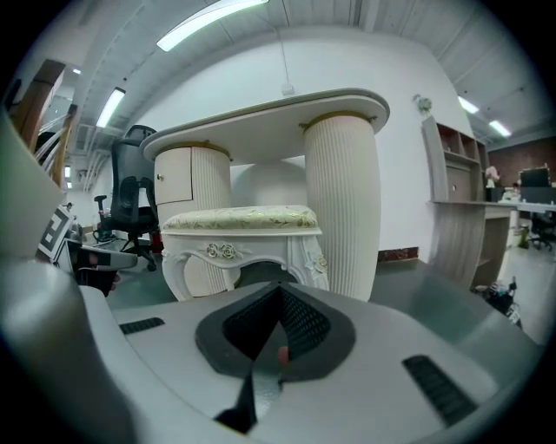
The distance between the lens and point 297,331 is 8 cm.
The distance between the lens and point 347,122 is 33 cm.
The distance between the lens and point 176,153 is 42 cm.
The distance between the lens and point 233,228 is 21 cm.
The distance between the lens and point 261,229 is 20 cm.
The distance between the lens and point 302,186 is 96 cm.
